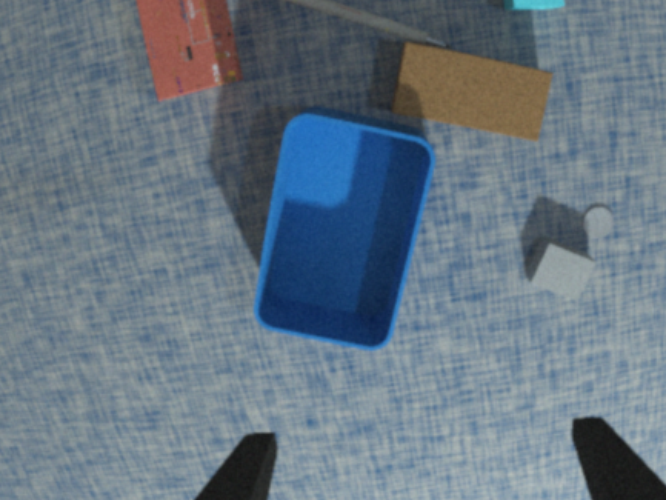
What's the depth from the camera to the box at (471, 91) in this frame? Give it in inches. 15.1 in
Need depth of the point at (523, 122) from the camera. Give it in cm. 38.7 cm
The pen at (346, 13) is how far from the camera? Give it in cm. 40.2 cm
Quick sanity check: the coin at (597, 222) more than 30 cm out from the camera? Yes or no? yes
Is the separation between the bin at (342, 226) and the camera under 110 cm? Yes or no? yes
